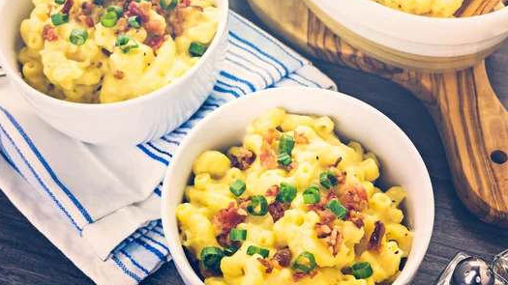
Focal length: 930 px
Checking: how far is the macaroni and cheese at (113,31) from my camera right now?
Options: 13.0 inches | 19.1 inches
19.1 inches
